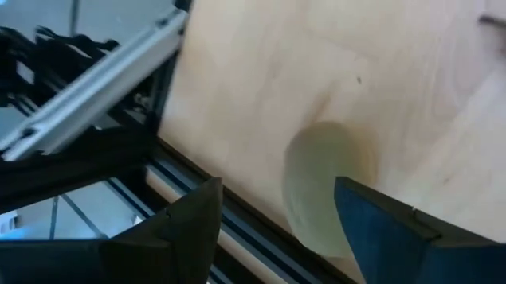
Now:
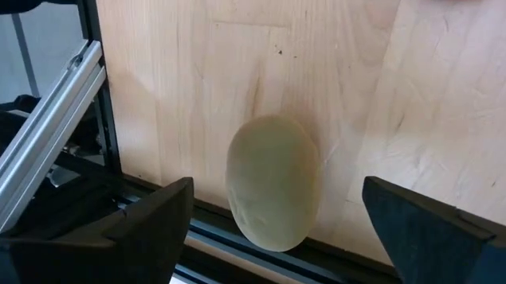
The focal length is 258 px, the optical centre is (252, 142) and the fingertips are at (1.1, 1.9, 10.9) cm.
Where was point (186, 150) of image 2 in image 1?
[229, 137]
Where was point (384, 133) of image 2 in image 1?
[430, 182]
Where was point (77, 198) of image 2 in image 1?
[114, 146]
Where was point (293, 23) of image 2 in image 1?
[382, 58]
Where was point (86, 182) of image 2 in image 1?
[125, 134]
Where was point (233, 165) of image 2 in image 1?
[289, 164]
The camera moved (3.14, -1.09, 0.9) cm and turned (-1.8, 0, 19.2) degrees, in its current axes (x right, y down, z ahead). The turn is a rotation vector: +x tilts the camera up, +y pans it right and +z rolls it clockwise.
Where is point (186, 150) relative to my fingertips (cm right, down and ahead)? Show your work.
Same point in image 1: (229, 137)
Lens distortion: small
Corrected for the turn = (229, 137) rotated by (1.8, 0, -19.2) degrees = (227, 137)
Disparity in x = 227 - 186 = 41 px
Pixels from centre = 227 - 252 = -25 px
Depth = (focal length × move right - pixels from centre × move ahead) / disparity = (258 × 3.14 - (-25) × 0.9) / 41 = (810.12 - (-22.5)) / 41 = 832.62 / 41 = 20.3 cm
Right of the camera = (x - centre x) × depth / focal length = (186 - 252) × 20.3 / 258 = -5.2 cm
Down from the camera = (y - centre y) × depth / focal length = (150 - 142) × 20.3 / 258 = 0.6 cm
Offset = (right, down, depth) - fingertips = (-5.2, 0.6, 20.3) - (1.1, 1.9, 10.9) = (-6.3, -1.3, 9.4) cm
Would closing now pinch that exact spot? no
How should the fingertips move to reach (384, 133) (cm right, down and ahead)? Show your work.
Same point in image 1: (430, 182)
Lens distortion: small
Corrected for the turn = (430, 182) rotated by (1.8, 0, -19.2) degrees = (432, 113)
Disparity in x = 432 - 384 = 48 px
Pixels from centre = 432 - 252 = 180 px
Depth = (focal length × move right - pixels from centre × move ahead) / disparity = (258 × 3.14 - 180 × 0.9) / 48 = (810.12 - 162) / 48 = 648.12 / 48 = 13.5 cm
Right of the camera = (x - centre x) × depth / focal length = (384 - 252) × 13.5 / 258 = 6.9 cm
Down from the camera = (y - centre y) × depth / focal length = (133 - 142) × 13.5 / 258 = -0.5 cm
Offset = (right, down, depth) - fingertips = (6.9, -0.5, 13.5) - (1.1, 1.9, 10.9) = (5.8, -2.4, 2.6) cm
Would closing now pinch that exact spot? no
